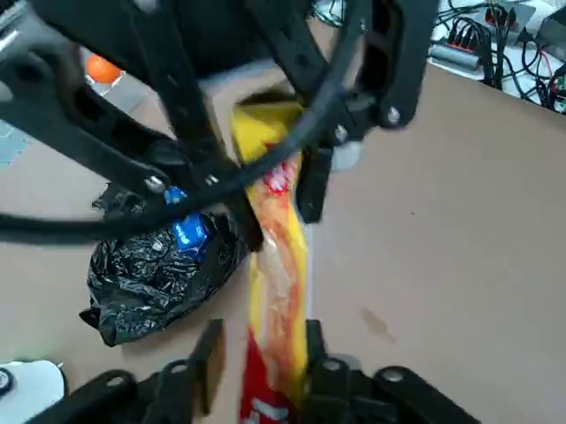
<question>Could you estimate how far the packet at pixel (275, 266) is from the camera (millimetres)? Number only.</question>
<answer>112</answer>
<question>Depth of the spot at (400, 327) from the viewer (millimetres)? Number only.</question>
<answer>510</answer>
